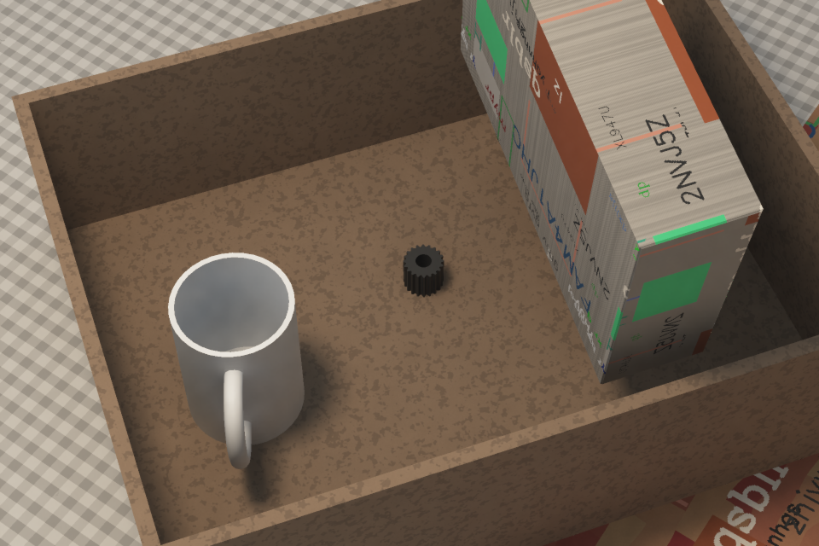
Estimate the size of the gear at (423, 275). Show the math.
True span ≈ 3.0 cm
Endpoints: (423, 245), (423, 296)
Apparent span = 296 − 245 = 51 px
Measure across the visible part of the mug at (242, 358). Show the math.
True span ≈ 6.4 cm
Endpoints: (181, 372), (298, 346)
Apparent span = √((298 − 181)² + (372 − 346)²) = 120 px
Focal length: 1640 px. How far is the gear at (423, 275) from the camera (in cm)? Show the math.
Depth = focal length × true span / apparent span = 1640 × 3.0 / 51 = 96.5 cm
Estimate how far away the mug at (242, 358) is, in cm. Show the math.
Depth = focal length × true span / apparent span = 1640 × 6.4 / 120 = 87.5 cm
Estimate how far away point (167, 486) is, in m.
0.897
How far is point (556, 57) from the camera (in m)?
0.750
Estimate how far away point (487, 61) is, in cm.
88.5
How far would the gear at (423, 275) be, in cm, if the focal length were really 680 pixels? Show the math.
Depth = focal length × true span / apparent span = 680 × 3.0 / 51 = 40.0 cm
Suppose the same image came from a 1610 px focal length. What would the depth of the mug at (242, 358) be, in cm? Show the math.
Depth = focal length × true span / apparent span = 1610 × 6.4 / 120 = 85.9 cm
